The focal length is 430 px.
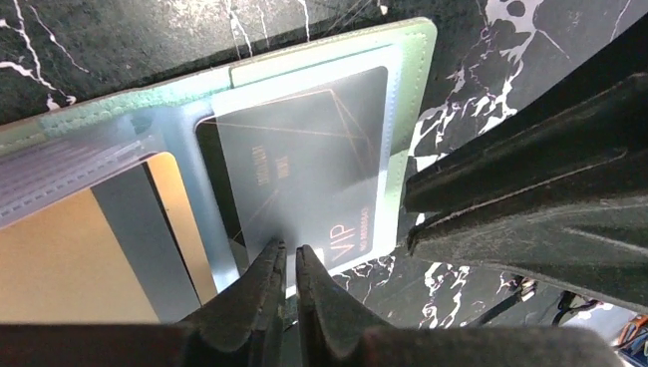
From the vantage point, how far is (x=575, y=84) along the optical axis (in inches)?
4.35

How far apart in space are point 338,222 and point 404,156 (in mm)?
33

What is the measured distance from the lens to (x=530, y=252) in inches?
4.81

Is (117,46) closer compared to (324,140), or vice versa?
(117,46)

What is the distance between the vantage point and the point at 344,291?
0.322 feet

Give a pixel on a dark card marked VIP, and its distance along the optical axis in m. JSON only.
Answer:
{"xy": [310, 157], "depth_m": 0.132}

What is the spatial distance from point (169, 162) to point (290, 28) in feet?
0.15

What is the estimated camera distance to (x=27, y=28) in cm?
8.0

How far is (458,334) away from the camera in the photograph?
0.03m

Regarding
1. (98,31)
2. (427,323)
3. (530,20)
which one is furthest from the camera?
(427,323)

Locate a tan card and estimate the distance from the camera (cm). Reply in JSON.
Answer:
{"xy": [30, 264], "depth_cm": 10.2}

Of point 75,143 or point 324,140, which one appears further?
point 324,140

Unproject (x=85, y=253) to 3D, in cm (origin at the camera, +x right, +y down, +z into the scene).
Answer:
(-6.3, 1.9, 10.9)

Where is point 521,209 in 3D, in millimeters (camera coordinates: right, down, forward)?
(48, 6, 107)

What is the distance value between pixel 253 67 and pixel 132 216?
0.166 ft

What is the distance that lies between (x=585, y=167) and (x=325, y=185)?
0.07m

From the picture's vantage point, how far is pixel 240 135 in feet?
0.38

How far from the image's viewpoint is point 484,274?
28.0 centimetres

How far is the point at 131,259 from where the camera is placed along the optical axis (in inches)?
4.67
